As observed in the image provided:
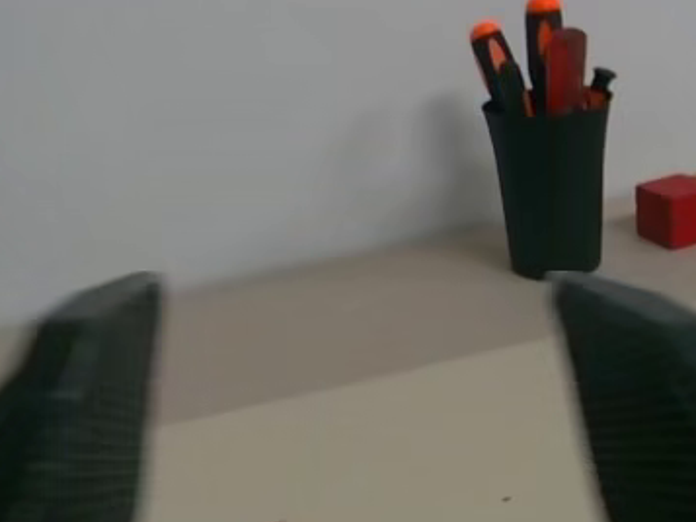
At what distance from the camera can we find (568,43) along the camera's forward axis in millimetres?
469

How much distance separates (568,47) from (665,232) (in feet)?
0.534

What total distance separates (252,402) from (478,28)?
0.959 ft

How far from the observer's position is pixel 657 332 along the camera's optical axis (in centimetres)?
7.9

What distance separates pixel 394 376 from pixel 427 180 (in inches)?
8.69

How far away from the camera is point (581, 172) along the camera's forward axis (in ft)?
1.654

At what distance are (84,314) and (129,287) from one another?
14 mm

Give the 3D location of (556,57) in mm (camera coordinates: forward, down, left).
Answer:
(474, -125, -126)

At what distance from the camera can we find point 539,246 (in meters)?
0.528

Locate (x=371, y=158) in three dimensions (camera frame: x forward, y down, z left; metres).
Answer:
(0.605, -0.081, -0.017)

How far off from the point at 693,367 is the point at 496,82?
449 mm

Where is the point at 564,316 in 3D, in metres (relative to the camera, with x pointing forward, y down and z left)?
(0.105, 0.007, -0.028)

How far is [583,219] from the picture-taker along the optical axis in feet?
1.703

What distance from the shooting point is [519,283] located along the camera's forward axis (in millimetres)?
540

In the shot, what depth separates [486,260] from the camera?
58.1 cm

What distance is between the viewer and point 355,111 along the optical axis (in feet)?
1.937

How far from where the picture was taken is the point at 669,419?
76 mm
